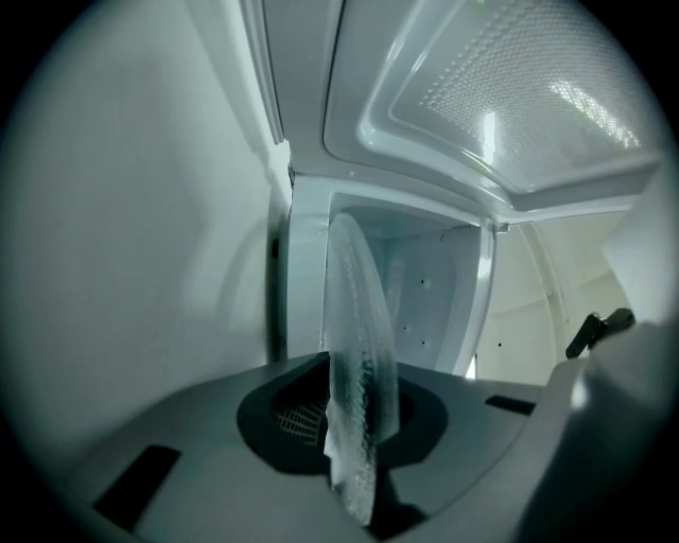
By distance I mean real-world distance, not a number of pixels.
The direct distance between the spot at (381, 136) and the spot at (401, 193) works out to 6 centimeters.
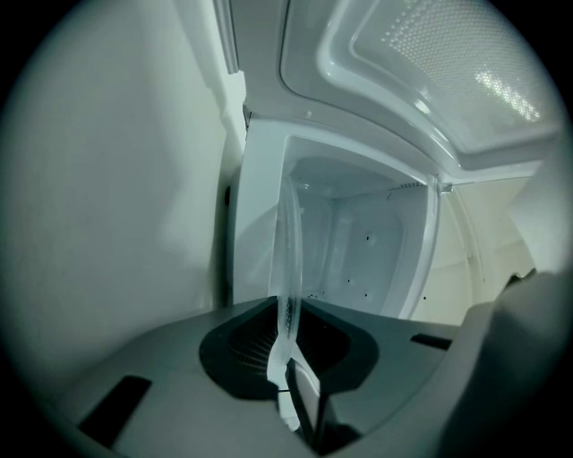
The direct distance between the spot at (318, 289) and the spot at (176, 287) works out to 40 centimeters.
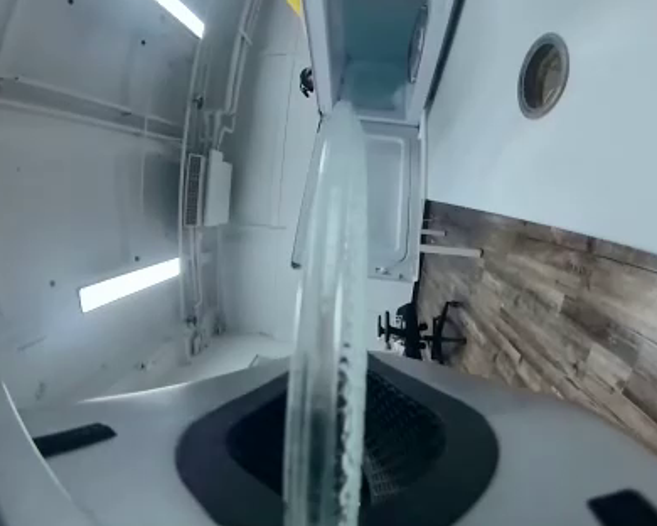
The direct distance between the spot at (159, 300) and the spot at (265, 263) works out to 155 centimeters.
